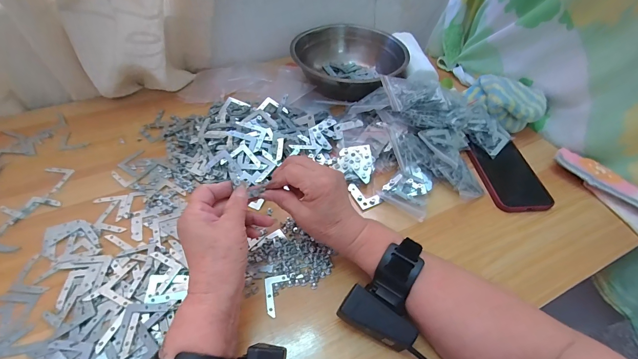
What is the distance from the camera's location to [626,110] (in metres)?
0.412

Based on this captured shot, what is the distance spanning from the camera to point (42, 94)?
0.550m

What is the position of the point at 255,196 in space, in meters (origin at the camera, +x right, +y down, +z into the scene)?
(-0.066, 0.017, 0.312)

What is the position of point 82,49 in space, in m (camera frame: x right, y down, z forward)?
(-0.374, -0.205, 0.469)

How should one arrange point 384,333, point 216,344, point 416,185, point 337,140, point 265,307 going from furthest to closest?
point 337,140
point 416,185
point 265,307
point 384,333
point 216,344

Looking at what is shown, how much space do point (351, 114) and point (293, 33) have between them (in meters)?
0.317

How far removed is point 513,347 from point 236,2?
0.639 m

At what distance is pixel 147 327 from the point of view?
0.951 ft

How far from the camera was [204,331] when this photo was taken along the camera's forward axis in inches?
8.87

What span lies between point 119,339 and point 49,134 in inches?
15.82

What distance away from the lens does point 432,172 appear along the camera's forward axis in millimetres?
426

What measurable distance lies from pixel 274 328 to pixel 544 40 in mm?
569

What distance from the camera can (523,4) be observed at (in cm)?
46.9

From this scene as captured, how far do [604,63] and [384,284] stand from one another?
18.30 inches

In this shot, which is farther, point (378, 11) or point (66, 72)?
point (378, 11)

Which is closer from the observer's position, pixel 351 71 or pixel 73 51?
pixel 73 51

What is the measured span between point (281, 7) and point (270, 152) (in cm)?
36.6

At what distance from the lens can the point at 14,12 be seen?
40.6 cm

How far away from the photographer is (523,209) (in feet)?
1.285

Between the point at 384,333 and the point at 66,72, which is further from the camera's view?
the point at 66,72

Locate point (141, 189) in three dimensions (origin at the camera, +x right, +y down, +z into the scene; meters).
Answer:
(-0.246, 0.014, 0.413)

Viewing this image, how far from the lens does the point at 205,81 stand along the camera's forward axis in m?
0.569

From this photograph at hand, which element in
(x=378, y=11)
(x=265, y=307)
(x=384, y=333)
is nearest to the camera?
(x=384, y=333)
